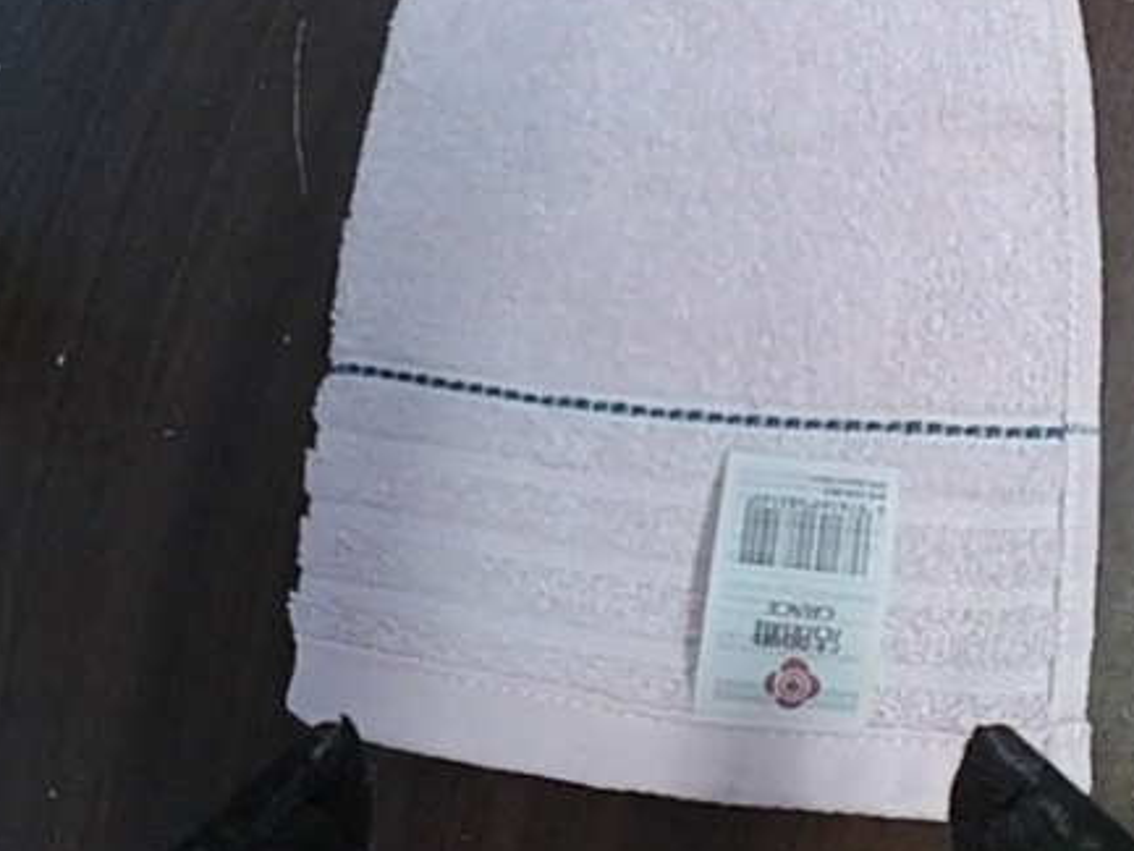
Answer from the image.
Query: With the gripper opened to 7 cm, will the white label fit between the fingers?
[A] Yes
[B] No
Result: [A]
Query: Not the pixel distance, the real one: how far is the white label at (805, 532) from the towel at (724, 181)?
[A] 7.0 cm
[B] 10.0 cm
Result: [A]
